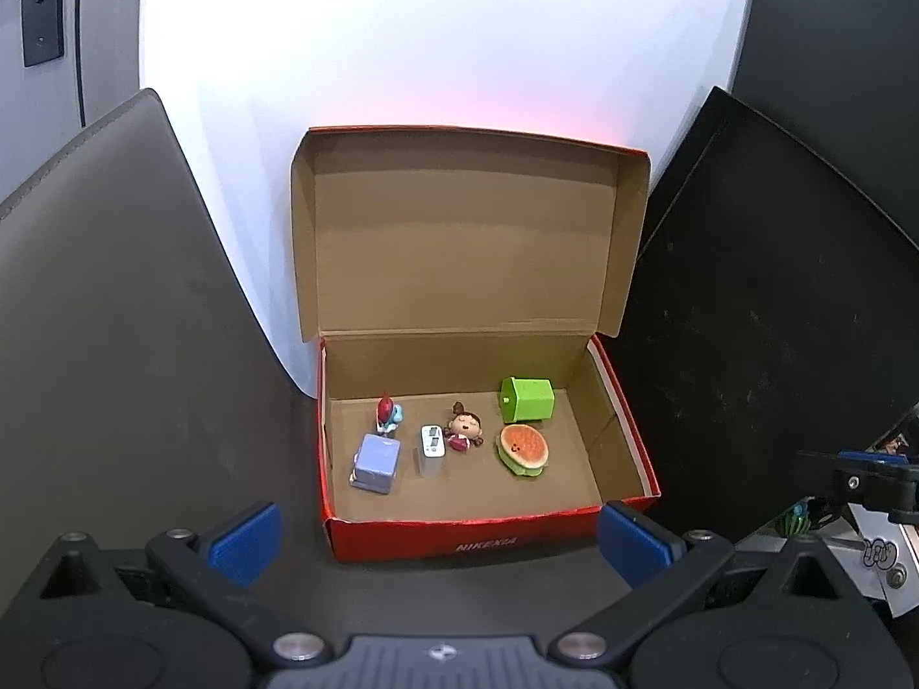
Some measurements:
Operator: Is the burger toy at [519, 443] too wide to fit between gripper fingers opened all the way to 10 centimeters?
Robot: no
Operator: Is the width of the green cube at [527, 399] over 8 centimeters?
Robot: no
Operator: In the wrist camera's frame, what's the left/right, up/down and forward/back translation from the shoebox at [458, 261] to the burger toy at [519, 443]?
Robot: right: 6.4 centimeters, down: 17.9 centimeters, forward: 3.8 centimeters
